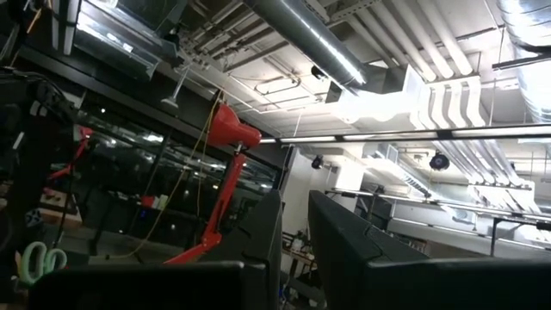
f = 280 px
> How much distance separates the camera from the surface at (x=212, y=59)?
About 3.92 m.
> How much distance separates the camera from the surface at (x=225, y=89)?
About 4.61 m.
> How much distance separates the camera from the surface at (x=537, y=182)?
About 3.83 m.
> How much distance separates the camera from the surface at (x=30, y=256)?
About 0.57 m.
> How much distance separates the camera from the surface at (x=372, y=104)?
About 2.78 m.
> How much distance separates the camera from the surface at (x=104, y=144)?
About 4.18 m.
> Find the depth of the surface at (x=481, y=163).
About 3.58 m.
